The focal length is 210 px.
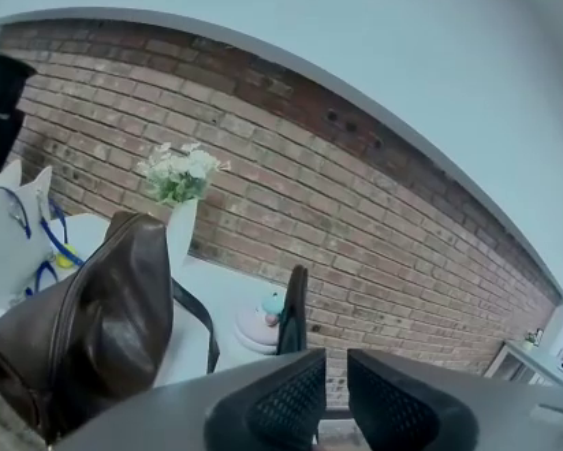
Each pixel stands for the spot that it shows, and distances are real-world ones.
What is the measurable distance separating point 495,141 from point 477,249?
0.557m

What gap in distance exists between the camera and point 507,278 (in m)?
0.789

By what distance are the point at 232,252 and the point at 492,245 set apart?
130.0cm

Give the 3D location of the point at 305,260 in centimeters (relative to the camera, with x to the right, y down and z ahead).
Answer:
(8.3, 12.4, 73.0)

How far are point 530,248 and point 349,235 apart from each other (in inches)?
46.15

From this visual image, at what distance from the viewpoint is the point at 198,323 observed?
40.7 cm

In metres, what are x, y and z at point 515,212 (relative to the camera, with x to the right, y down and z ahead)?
(1.084, -0.104, 0.585)

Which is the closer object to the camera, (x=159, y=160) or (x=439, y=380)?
(x=439, y=380)

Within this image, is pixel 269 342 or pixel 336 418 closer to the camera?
pixel 269 342

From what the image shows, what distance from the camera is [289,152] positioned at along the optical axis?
2.218 ft

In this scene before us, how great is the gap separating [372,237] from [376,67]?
1.897 feet

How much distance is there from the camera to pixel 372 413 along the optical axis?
0.067 metres

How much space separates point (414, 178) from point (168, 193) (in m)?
0.821

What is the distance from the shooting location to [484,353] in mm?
888

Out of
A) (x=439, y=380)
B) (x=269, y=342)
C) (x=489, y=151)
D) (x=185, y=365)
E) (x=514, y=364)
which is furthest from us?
(x=514, y=364)

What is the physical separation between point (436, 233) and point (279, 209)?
0.675 m

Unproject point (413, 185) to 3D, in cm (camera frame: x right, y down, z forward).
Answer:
(50.4, -17.3, 69.7)

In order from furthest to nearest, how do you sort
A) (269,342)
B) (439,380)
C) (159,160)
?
(159,160) → (269,342) → (439,380)

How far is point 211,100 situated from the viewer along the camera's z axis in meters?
0.647

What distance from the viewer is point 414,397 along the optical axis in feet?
0.150

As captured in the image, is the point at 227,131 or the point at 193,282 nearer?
the point at 193,282

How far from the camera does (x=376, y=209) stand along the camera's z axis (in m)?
0.709

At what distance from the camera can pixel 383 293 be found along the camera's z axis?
0.761 m
